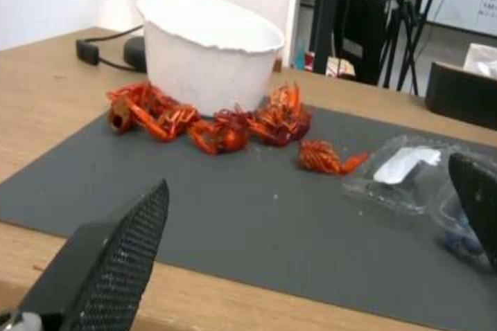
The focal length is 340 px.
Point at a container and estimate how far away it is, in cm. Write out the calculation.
Pixel: (210, 50)
Edges: (144, 30), (268, 79)
Size in the image = sqrt((268 - 144)^2 + (79 - 30)^2) = 133 px
Physical size ≈ 17.9 cm
Depth = focal length * physical size / size in the image = 340 * 17.9 / 133 = 45.8 cm
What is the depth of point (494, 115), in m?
0.69
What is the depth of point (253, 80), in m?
0.49
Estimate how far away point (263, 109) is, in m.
0.49
